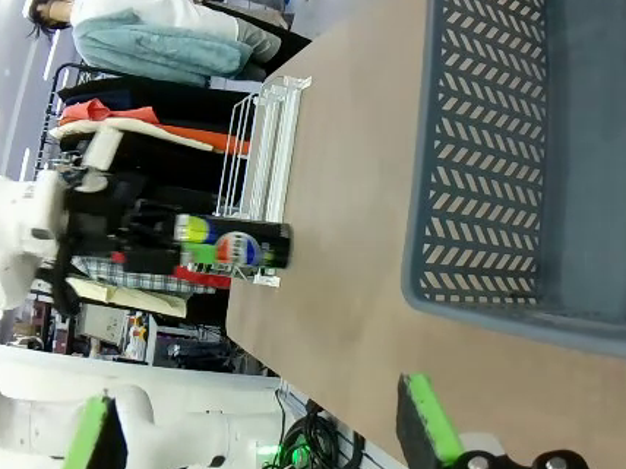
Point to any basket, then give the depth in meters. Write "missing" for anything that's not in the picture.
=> (x=490, y=145), 0.35m
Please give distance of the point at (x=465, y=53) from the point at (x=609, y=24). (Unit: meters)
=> around 0.12m
